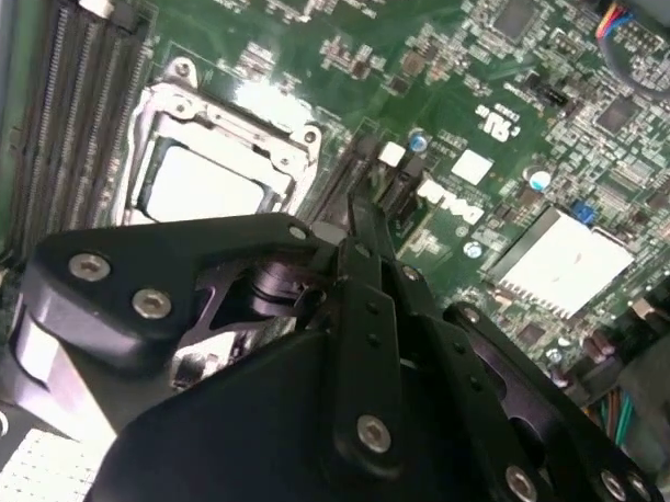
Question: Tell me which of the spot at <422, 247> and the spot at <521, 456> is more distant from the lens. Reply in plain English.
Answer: Of the spot at <422, 247> and the spot at <521, 456>, the one with the larger depth is the spot at <422, 247>.

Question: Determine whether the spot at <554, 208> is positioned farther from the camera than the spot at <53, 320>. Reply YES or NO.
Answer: YES

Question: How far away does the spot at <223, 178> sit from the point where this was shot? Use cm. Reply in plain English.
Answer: From where the picture was taken, the spot at <223, 178> is about 18.4 cm away.

